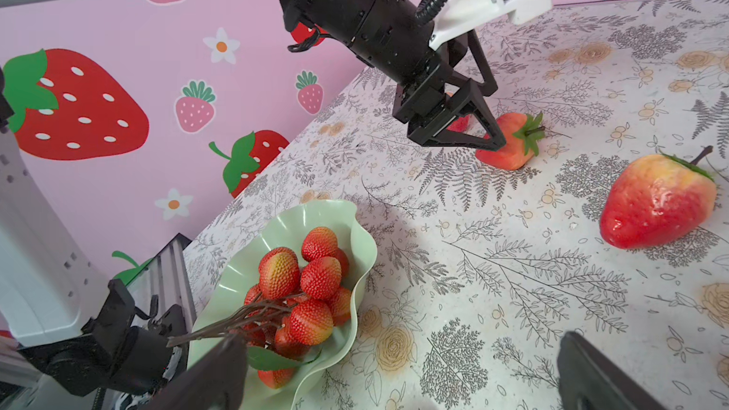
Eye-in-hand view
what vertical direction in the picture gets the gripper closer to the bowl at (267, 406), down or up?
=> Down.
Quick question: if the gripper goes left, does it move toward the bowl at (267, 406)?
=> Yes.
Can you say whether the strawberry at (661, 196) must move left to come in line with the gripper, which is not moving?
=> Yes.
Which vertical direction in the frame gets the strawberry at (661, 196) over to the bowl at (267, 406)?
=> Down.
